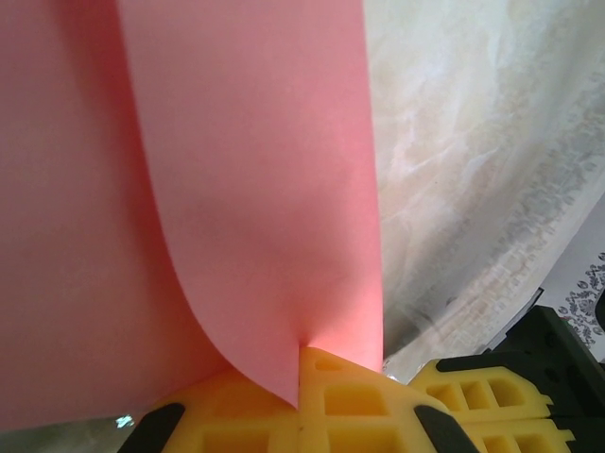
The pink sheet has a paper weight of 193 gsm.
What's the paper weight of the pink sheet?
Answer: The pink sheet's paper weight is 193 gsm.
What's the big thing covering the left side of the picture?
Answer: It's a pink sheet that looks like folded paper.
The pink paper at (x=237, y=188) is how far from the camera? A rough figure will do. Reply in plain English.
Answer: The pink paper at (x=237, y=188) lies at roughly 6 cm from the camera.
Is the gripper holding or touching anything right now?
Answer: Yes, the yellow fingers are pinching the edge of the pink sheet.
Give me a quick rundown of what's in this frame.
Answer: A folded sheet of pink paper fills much of the left and middle of the view, with yellow ribbed gripper fingers at the bottom edge. To the right is a pale, marbled-looking surface with a grey patterned border, and a dark mechanical part sits at the lower right.
